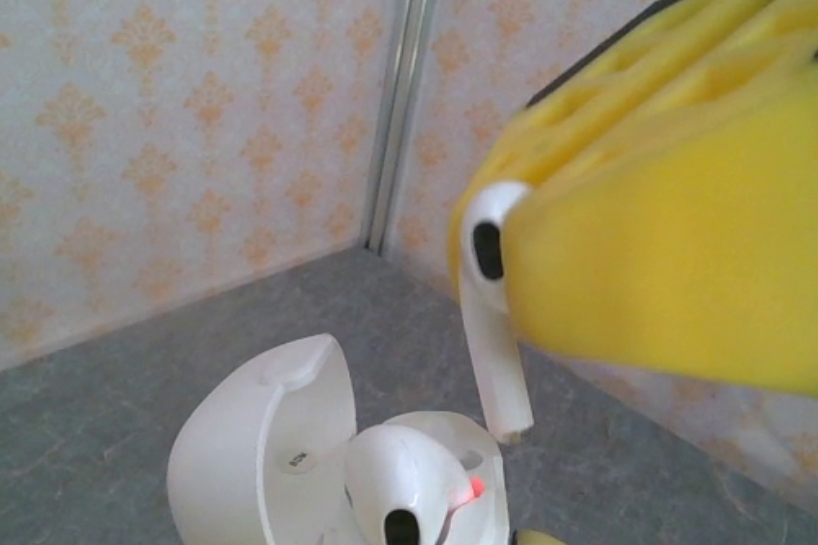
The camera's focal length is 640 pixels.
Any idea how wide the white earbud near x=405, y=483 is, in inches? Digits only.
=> 0.6
